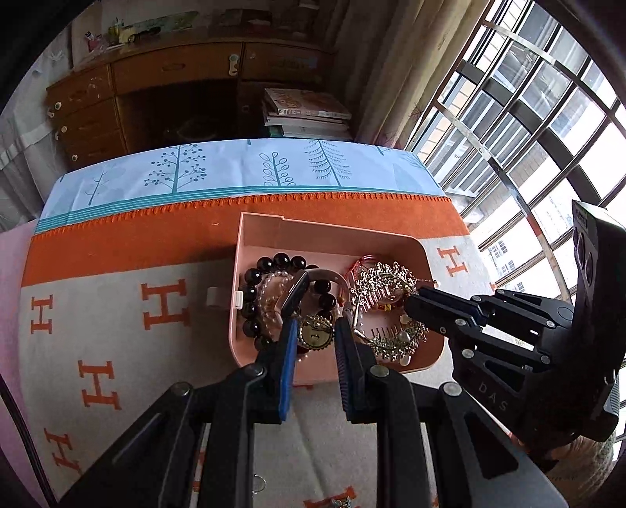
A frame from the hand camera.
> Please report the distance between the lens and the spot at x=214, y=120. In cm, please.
90 centimeters
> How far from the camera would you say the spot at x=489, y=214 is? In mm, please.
550 millimeters
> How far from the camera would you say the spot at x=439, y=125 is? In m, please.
0.69 meters
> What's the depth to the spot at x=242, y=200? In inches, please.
10 inches
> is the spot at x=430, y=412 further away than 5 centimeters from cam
Yes
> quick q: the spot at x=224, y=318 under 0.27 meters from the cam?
Yes
